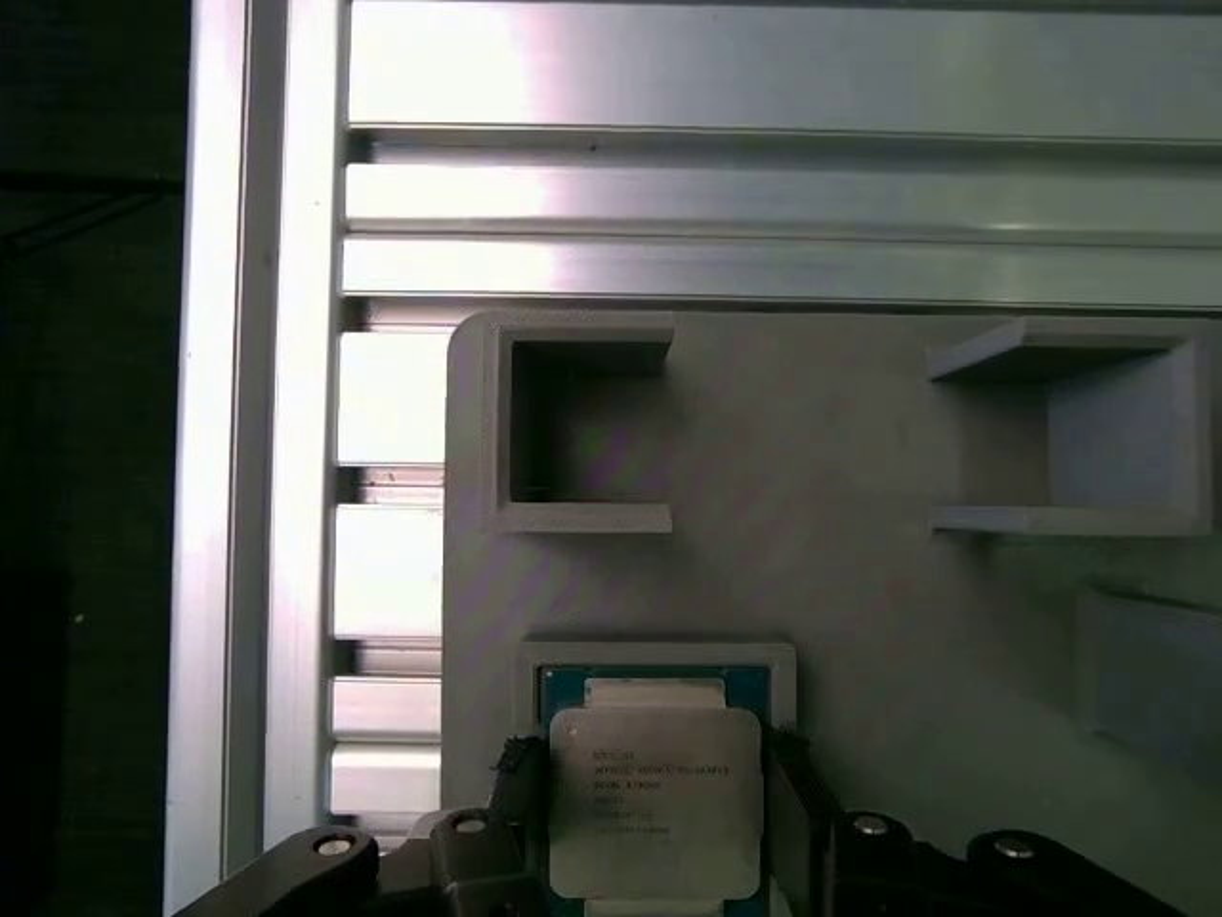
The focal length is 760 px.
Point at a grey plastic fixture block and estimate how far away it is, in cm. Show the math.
Position in the image: (1114, 390)
Edges: (1070, 321), (1070, 533)
Span in pixels = 533 - 321 = 212 px
Physical span ≈ 3.7 cm
Depth = focal length * physical span / span in pixels = 760 * 3.7 / 212 = 13.3 cm
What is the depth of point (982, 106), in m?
0.177
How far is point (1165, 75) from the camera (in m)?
0.178
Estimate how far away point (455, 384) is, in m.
0.171
